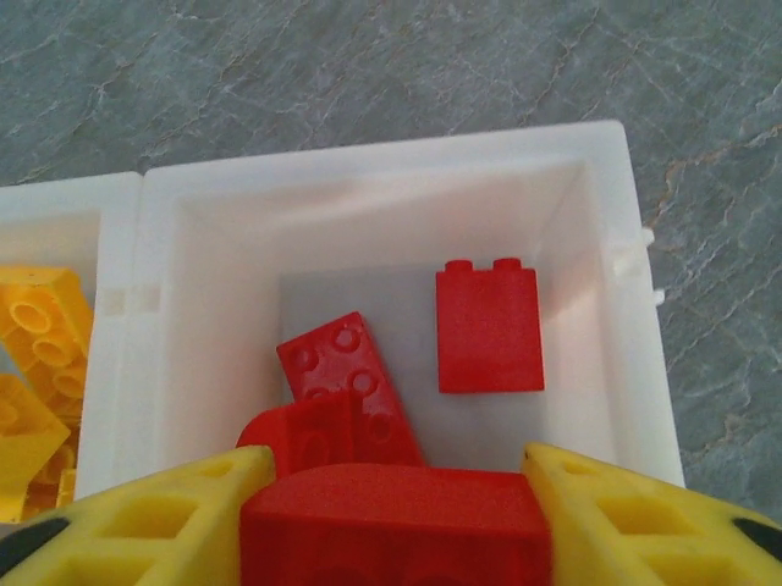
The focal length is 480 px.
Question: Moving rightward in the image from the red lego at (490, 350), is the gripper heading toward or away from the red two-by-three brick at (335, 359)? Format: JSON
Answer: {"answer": "away from"}

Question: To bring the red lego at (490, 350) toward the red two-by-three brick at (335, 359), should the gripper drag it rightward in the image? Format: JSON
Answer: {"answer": "no"}

